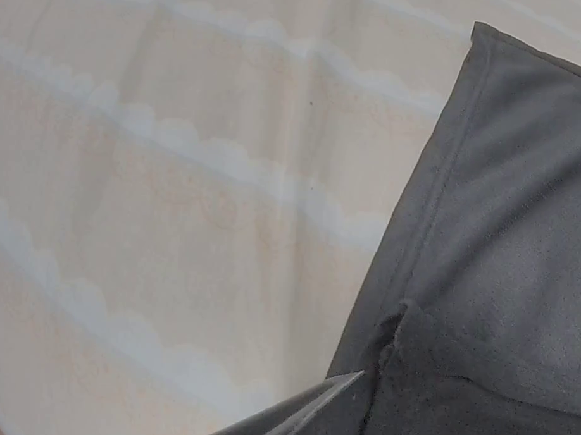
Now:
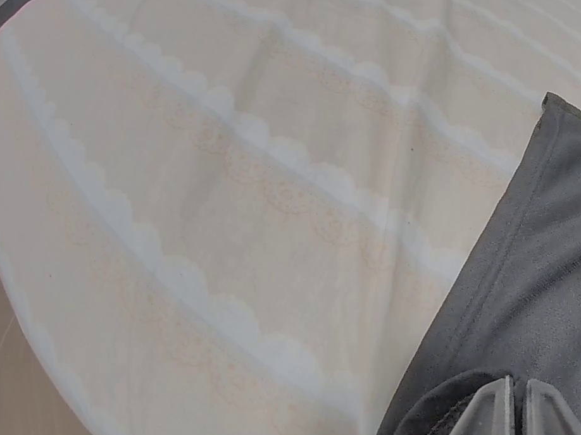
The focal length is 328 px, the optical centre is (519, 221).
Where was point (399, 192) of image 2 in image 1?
[300, 155]
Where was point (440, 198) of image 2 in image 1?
[350, 154]
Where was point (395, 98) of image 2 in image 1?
[293, 52]
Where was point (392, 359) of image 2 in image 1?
[311, 356]
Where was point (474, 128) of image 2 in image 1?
[389, 70]
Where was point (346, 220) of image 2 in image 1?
[241, 198]
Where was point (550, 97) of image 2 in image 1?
[478, 26]
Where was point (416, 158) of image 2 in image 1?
[318, 113]
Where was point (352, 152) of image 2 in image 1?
[244, 120]
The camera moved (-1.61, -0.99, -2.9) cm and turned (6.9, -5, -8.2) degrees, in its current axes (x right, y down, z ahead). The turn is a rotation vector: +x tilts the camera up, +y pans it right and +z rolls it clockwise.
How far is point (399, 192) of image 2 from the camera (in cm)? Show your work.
Same point in image 1: (300, 155)
Lens distortion: too large to triangulate
Depth ≈ 15.9 cm
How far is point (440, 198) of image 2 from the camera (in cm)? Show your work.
Same point in image 1: (350, 154)
Lens distortion: too large to triangulate
Depth ≈ 16.9 cm
